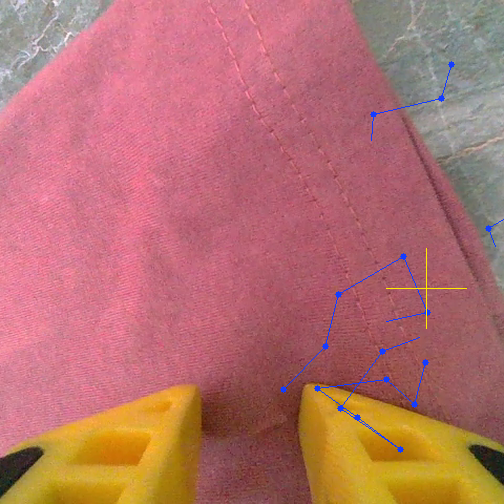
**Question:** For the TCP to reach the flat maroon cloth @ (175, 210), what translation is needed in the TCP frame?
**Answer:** Left 0.7 in, up 1.5 in, forward 0.8 in.

